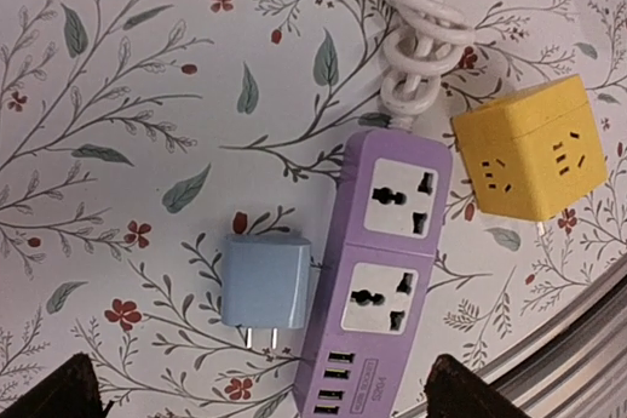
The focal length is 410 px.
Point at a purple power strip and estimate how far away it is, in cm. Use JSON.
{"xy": [380, 275], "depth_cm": 18.6}
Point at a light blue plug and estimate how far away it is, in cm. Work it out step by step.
Position in the image: (265, 282)
Endpoints: (221, 288), (309, 292)
Size in pixels = √((309 − 221)² + (292 − 288)²) = 88 px
Real size ≈ 4.2 cm
Distance from the camera = focal length × real size ÷ size in pixels = 410 × 4.2 ÷ 88 = 19.6 cm
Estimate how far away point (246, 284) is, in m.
0.186
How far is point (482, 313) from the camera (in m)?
0.221
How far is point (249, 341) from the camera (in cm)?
21.3
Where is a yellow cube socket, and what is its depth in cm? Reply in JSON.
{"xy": [531, 144], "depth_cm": 16.2}
